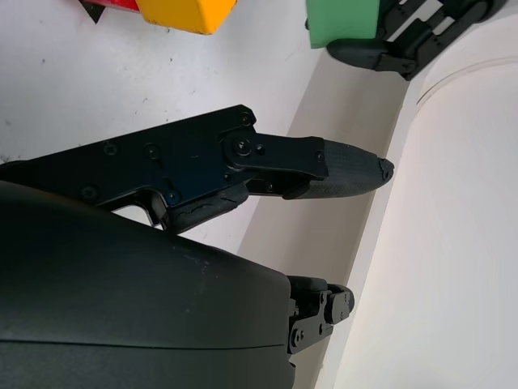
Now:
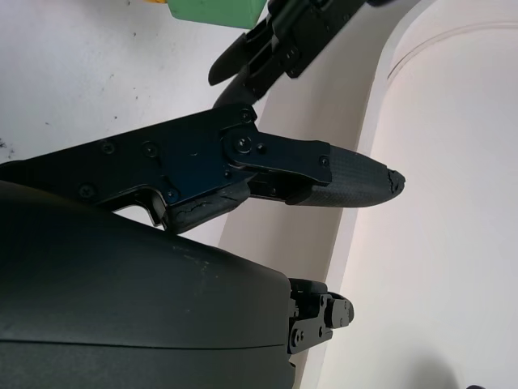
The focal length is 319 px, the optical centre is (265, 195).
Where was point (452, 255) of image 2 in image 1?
[474, 295]
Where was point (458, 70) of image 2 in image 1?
[489, 102]
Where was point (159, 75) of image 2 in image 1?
[190, 99]
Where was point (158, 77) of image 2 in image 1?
[189, 100]
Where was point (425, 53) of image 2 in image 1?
[455, 84]
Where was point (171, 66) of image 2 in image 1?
[203, 89]
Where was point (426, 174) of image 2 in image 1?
[450, 207]
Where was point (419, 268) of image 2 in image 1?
[439, 305]
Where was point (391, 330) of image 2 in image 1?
[406, 369]
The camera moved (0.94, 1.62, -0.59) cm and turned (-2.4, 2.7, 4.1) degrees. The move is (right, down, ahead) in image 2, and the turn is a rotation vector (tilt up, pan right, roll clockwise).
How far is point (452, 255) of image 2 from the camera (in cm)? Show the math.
Match in image 1: (474, 295)
Lens distortion: small
Corrected for the turn = (474, 295) rotated by (2.4, -2.7, -4.1) degrees = (457, 264)
Parallax in y = 264 - 255 = 9 px, too small to triangulate
Depth by eye ≈ 67.0 cm
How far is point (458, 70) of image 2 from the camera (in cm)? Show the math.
Match in image 1: (489, 102)
Lens distortion: small
Corrected for the turn = (489, 102) rotated by (2.4, -2.7, -4.1) degrees = (463, 75)
Parallax in x = 463 - 458 = 5 px, too small to triangulate
Depth by eye ≈ 81.4 cm
